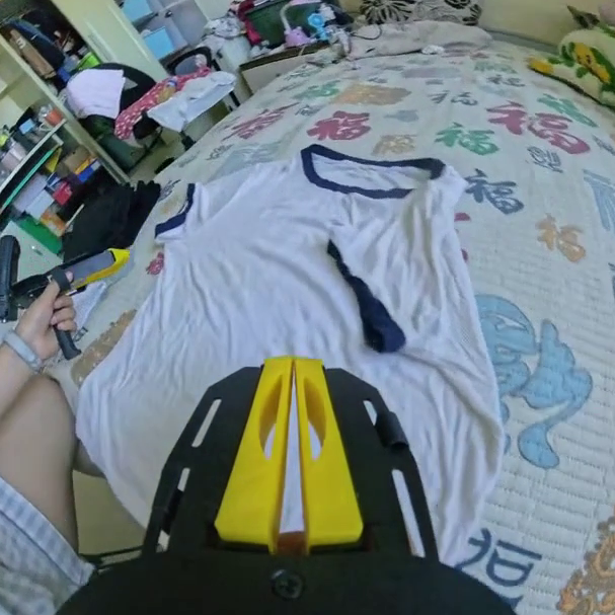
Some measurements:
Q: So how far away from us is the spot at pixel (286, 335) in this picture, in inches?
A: 10.9 in
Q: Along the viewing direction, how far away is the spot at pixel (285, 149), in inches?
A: 20.2 in
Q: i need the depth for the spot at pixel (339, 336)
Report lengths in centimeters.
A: 26.0 cm
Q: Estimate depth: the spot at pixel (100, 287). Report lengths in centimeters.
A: 48.3 cm
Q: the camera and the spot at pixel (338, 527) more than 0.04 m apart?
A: yep
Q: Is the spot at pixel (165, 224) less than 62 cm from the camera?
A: yep
